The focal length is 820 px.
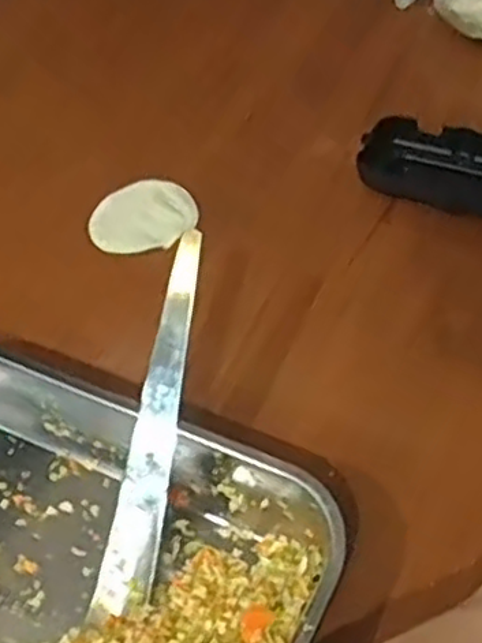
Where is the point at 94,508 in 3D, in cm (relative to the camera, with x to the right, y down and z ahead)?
(-6.7, 8.7, 39.3)

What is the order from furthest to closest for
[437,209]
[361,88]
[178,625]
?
[361,88], [437,209], [178,625]

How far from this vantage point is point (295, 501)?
13.93 inches

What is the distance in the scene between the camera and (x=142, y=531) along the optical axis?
0.366m

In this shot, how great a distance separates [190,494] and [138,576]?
1.72 inches

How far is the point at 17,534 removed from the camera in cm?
39.0

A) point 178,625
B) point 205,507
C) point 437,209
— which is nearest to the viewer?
point 178,625

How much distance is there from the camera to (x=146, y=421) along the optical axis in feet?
1.219

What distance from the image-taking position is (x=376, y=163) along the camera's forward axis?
0.495 m

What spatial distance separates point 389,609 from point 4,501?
0.610 ft

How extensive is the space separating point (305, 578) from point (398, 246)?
0.759 feet

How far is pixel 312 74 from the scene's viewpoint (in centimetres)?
55.2

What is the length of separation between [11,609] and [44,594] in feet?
0.048

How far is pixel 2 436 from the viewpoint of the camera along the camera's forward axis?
0.422 m

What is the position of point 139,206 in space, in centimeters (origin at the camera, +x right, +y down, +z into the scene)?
(-6.0, -6.9, 51.3)

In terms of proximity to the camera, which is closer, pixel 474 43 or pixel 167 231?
pixel 167 231

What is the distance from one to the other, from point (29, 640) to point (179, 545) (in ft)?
0.237

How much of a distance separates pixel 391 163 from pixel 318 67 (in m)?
0.099

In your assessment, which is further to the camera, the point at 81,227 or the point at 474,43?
the point at 474,43

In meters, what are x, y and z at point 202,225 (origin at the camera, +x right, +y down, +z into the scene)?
(-0.022, -0.057, 0.502)

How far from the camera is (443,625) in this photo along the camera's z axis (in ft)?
0.926

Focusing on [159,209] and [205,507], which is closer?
[205,507]

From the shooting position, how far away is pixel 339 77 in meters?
0.557
